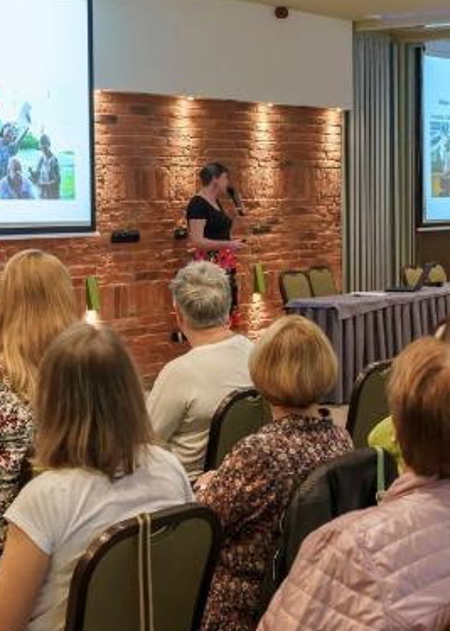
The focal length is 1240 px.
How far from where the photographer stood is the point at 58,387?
2.35 meters

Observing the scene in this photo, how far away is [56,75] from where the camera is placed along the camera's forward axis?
8.70 m

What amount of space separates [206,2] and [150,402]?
22.3ft

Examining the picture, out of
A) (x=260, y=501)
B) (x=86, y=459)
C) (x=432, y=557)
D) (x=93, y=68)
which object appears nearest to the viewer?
(x=432, y=557)

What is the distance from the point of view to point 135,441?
238 cm

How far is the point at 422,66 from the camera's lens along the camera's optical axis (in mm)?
13018

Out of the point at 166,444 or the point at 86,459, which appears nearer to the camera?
the point at 86,459

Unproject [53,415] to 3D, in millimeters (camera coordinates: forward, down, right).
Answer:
(2356, 191, -328)

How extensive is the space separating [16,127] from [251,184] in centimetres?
285

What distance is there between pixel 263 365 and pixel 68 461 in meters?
0.72

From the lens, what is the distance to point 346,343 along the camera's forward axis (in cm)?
857

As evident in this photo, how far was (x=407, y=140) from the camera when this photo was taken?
12817 mm

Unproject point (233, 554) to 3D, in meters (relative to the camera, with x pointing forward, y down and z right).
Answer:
(2.84, 0.54, 0.02)

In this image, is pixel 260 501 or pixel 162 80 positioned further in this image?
pixel 162 80

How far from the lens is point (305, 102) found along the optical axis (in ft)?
36.5

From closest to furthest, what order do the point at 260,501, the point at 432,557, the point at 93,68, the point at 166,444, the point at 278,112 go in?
the point at 432,557
the point at 260,501
the point at 166,444
the point at 93,68
the point at 278,112

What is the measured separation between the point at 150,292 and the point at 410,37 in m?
4.48

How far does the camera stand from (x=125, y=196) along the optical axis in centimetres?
946

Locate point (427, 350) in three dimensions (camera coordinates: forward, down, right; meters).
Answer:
(2.00, 0.06, 0.33)

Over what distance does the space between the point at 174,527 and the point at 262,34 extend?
28.8 feet

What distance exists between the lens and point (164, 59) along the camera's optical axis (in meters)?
9.61

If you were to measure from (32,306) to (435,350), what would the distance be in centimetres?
162

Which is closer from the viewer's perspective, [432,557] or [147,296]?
[432,557]
